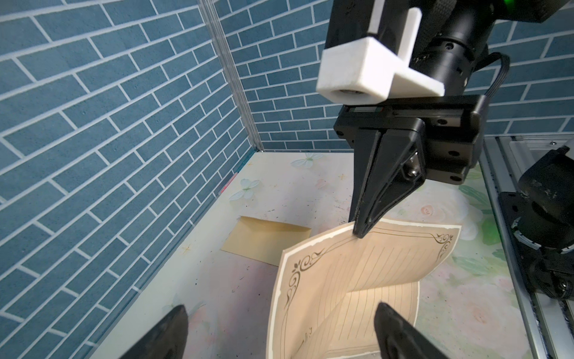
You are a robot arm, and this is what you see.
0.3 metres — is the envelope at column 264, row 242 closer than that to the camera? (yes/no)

no

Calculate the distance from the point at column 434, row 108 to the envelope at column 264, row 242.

0.433 metres

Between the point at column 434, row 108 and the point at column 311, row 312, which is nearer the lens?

the point at column 434, row 108

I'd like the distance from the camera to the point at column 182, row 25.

0.568 metres

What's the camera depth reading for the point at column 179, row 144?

0.595 metres

